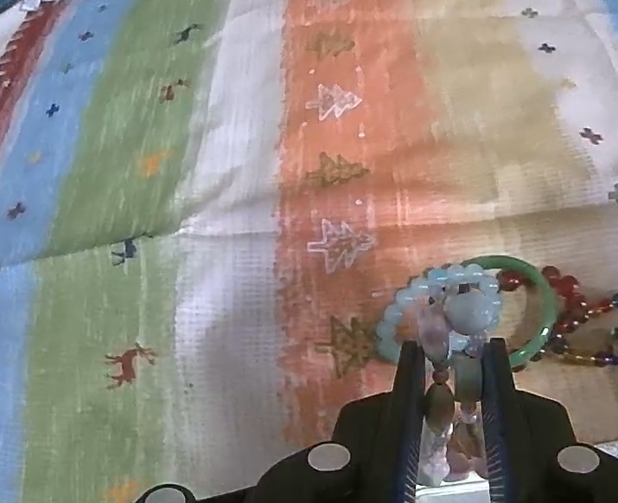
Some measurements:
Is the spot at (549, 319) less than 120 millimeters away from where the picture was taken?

No

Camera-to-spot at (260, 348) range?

304 millimeters

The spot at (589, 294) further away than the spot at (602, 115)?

No

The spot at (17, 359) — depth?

327 millimeters

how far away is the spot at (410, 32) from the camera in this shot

438 millimeters

